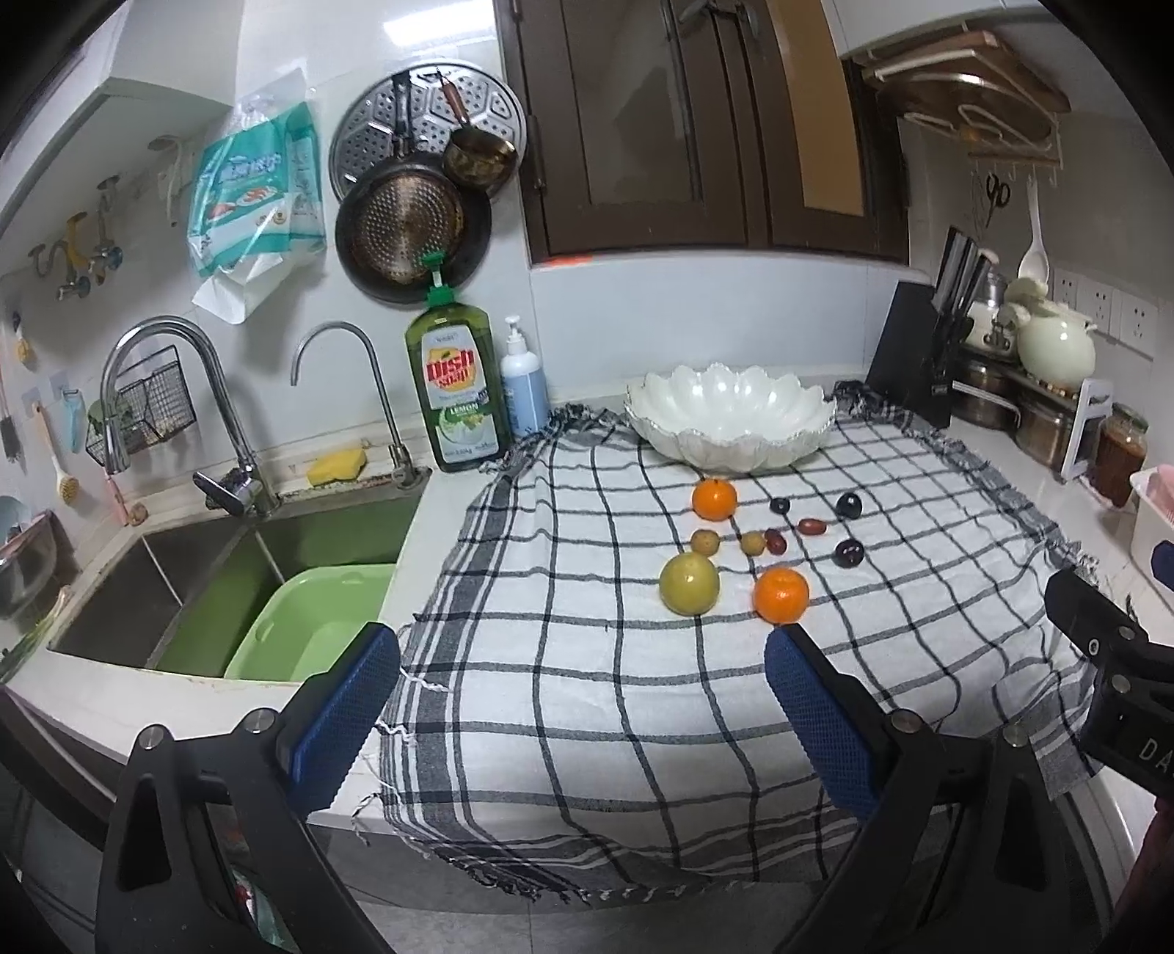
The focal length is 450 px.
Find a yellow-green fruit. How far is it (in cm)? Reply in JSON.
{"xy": [690, 584], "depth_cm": 32.9}
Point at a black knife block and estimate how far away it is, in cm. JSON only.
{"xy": [902, 362], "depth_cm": 57.7}
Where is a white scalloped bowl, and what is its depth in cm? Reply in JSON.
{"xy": [715, 419], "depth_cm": 64.8}
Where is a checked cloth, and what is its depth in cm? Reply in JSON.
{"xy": [593, 740], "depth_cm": 25.9}
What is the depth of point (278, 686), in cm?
30.5
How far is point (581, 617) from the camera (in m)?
0.356
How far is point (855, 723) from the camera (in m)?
0.067
